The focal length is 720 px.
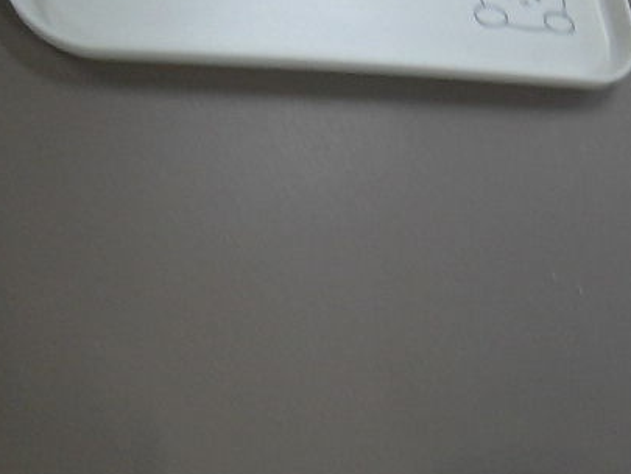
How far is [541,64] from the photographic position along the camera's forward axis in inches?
17.00

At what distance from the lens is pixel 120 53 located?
348mm

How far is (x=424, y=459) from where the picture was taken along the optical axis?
317 millimetres

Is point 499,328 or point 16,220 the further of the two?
point 499,328

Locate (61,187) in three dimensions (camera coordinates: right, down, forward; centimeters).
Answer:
(-11.0, -2.1, 31.8)

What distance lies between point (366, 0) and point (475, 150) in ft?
0.339

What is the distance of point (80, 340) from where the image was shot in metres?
0.295

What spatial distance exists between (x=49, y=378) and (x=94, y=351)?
2.0 cm

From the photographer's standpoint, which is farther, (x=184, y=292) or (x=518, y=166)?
(x=518, y=166)

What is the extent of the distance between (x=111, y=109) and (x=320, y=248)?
11.5 centimetres

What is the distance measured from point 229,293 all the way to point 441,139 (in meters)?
0.147

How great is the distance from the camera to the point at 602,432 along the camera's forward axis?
0.348 metres

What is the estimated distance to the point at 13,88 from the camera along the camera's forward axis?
0.332 m

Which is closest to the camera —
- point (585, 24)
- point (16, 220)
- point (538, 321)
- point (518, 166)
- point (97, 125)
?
point (16, 220)

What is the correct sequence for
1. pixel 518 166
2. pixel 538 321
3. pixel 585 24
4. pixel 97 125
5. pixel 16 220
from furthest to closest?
pixel 585 24, pixel 518 166, pixel 538 321, pixel 97 125, pixel 16 220

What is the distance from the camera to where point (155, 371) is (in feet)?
0.980

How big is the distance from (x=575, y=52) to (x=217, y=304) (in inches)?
10.85

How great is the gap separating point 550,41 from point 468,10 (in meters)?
0.055

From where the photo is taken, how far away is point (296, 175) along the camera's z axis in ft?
1.161

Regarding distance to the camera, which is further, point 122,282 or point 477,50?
point 477,50

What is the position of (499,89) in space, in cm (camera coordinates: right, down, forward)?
(10.4, -8.3, 41.6)

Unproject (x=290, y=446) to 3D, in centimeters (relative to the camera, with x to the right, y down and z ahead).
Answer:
(-1.1, 8.9, 30.2)

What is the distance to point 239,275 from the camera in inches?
12.82
